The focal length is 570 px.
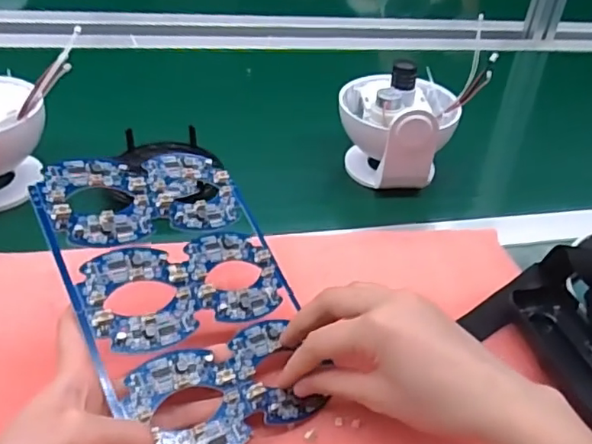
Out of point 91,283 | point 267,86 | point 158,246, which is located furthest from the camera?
point 267,86

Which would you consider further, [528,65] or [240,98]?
[528,65]

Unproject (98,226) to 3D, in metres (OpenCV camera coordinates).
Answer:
(-0.118, 0.003, 0.356)

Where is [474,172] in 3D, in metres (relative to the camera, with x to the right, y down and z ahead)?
(0.363, -0.102, 1.123)

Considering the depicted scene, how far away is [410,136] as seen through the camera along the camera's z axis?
0.503 m

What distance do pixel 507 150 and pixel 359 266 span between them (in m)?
0.740

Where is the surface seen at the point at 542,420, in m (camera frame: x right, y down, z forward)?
(0.125, 0.101, 0.276)

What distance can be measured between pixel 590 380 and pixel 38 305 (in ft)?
1.252

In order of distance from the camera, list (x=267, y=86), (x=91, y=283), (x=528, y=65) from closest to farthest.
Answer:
(x=91, y=283) → (x=267, y=86) → (x=528, y=65)

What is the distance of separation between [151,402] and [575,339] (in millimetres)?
290

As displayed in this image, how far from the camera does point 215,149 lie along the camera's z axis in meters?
0.802

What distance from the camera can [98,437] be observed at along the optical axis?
25.7cm

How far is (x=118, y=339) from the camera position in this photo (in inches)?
12.58

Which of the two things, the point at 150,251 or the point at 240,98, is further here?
the point at 240,98

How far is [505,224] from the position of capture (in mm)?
607

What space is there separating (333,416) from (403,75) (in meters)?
0.321

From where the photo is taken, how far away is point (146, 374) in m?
0.320

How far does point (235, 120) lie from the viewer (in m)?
0.784

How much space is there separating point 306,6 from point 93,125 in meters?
0.764

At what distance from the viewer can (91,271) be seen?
13.29 inches

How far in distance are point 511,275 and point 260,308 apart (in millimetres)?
210

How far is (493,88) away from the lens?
1035 millimetres

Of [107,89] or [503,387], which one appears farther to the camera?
[107,89]
